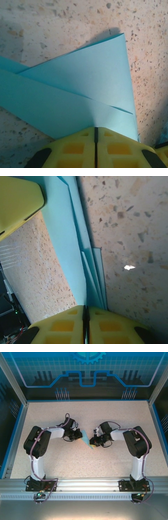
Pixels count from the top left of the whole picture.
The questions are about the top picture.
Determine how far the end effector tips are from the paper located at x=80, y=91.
3.4 centimeters
